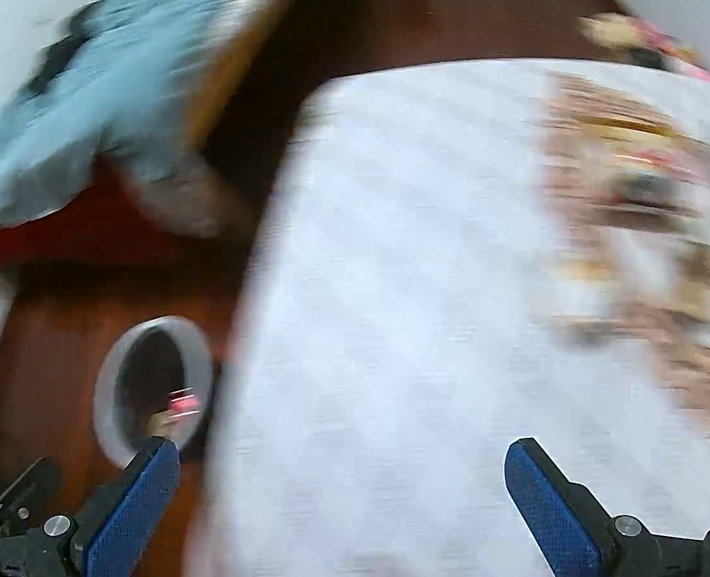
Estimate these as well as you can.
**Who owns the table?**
I can't tell from the photo who owns the table.

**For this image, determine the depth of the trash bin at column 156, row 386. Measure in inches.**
26.5 inches

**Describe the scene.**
A blurry view looks down on a table with a white covering and some indistinct items on its right side. A round bin stands on the dark reddish-brown floor to the left, with what looks like a bed with a light blue cover behind it. Two gripper fingers with blue pads show at the bottom.

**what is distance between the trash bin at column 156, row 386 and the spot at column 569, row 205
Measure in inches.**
28.5 inches

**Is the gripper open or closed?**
The gripper is open.

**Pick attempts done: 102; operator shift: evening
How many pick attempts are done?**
102 pick attempts are done.

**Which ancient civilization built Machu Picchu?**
The Inca civilization built Machu Picchu.

